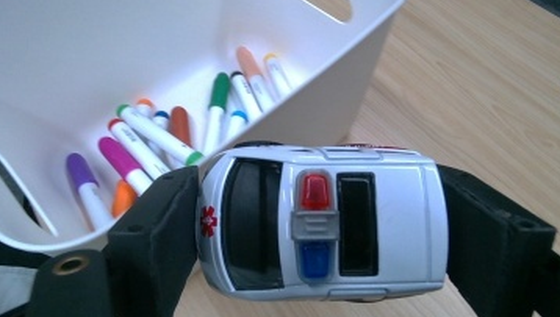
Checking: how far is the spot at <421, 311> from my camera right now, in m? 0.250 m.
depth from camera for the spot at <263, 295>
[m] 0.080 m.
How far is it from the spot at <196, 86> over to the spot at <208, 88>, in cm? 1.3 cm.
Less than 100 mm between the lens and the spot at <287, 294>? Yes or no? Yes.
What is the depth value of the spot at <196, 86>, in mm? 346 mm.
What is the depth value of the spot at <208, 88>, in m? 0.347 m.
